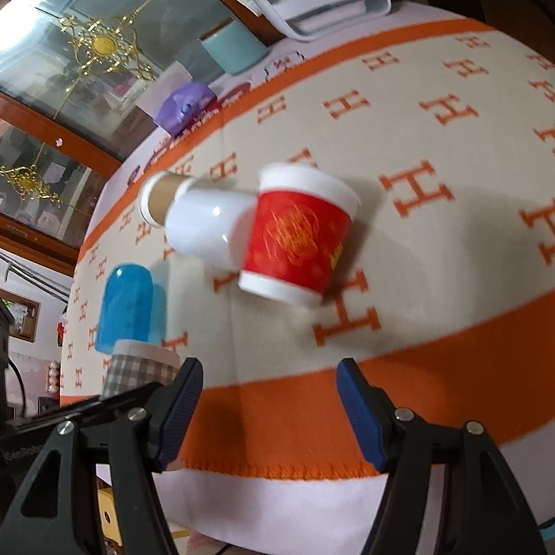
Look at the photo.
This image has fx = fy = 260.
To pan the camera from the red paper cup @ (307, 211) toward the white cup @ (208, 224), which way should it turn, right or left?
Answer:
left
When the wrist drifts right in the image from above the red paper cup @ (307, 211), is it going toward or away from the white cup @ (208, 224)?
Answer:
away from
